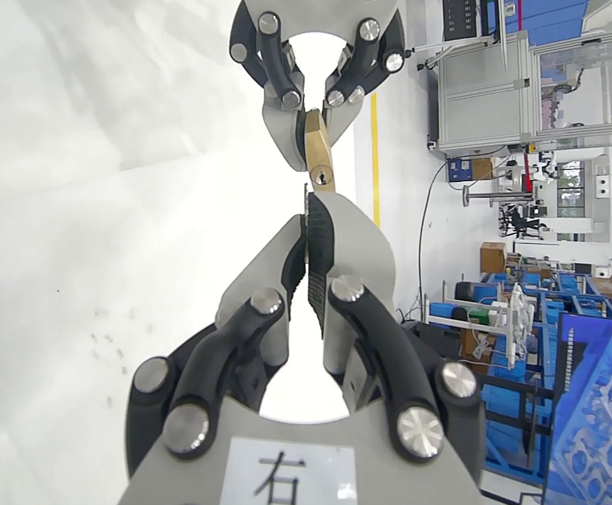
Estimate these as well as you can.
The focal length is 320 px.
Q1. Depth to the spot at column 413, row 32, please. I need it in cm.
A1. 260.7 centimetres

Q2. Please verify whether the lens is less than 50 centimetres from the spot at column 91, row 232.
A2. yes

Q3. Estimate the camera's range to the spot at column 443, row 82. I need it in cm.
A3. 282.8 centimetres

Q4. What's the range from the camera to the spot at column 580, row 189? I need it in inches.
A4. 228.8 inches

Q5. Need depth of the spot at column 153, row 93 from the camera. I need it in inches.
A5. 9.2 inches

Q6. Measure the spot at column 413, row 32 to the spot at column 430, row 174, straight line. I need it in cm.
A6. 133.5 centimetres

